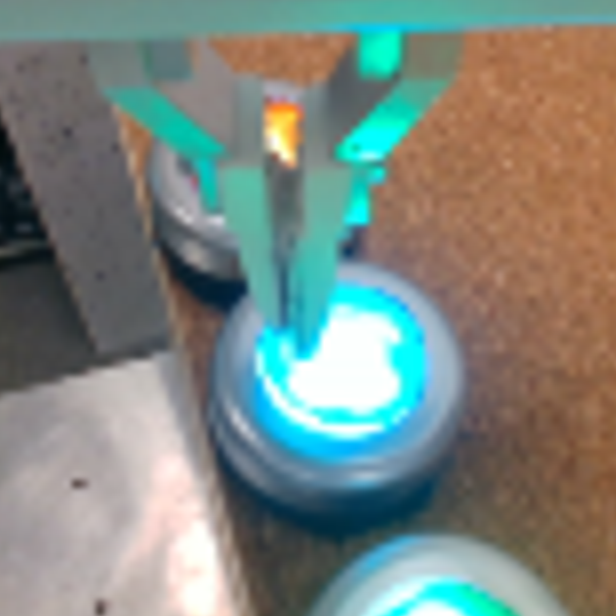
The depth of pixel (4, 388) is 1630 mm.
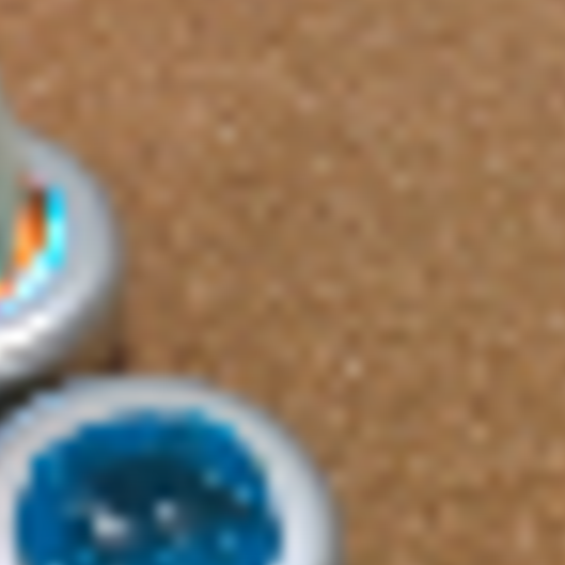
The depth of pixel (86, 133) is 394 mm.
